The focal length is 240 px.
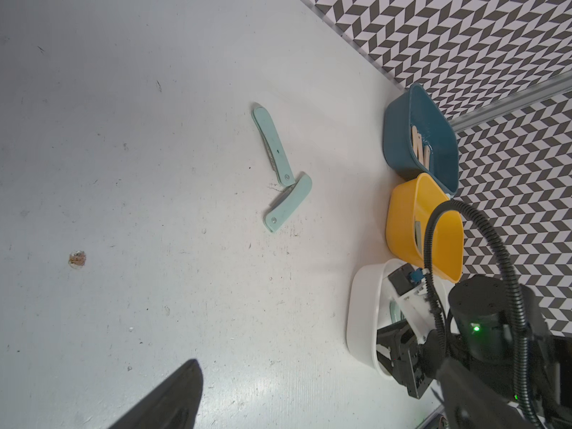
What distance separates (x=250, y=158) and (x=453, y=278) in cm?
52.2

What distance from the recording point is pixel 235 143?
1.008ft

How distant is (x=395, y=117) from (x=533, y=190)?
0.467m

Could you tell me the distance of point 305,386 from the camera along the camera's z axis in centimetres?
31.4

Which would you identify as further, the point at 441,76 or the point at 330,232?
the point at 441,76

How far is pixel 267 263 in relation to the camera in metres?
0.308

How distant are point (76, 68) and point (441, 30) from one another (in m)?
0.579

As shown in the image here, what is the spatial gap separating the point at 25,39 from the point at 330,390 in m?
0.468

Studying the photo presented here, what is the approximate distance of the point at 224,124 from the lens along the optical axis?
30.2 centimetres

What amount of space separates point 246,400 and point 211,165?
252 millimetres

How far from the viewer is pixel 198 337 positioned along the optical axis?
9.82 inches

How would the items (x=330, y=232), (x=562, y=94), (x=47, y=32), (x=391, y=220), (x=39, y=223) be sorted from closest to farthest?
(x=39, y=223) < (x=47, y=32) < (x=330, y=232) < (x=391, y=220) < (x=562, y=94)

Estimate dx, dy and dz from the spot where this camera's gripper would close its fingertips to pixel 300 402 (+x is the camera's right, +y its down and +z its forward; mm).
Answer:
(9, 178, 214)

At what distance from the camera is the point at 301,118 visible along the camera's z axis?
37.9cm

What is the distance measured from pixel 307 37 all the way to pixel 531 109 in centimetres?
66.1

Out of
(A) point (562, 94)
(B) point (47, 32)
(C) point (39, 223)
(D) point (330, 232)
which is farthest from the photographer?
(A) point (562, 94)

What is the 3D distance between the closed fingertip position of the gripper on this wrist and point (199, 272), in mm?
196

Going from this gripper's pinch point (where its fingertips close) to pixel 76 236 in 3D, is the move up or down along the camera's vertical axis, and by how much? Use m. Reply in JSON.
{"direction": "up", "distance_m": 0.039}

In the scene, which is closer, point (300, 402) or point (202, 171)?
point (202, 171)

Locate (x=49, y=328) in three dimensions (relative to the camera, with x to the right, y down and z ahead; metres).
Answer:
(-0.175, 0.080, 0.195)

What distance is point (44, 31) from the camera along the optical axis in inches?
8.80

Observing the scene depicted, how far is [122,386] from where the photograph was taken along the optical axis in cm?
21.1

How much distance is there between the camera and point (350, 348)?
35.9 centimetres

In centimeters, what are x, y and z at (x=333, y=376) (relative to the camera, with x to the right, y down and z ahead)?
(7.1, 22.9, 34.3)

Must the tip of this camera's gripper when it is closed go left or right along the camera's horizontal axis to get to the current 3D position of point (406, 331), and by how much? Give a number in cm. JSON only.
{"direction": "right", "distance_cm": 15.0}

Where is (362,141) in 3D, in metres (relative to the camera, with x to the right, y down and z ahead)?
(0.154, -0.133, 0.467)
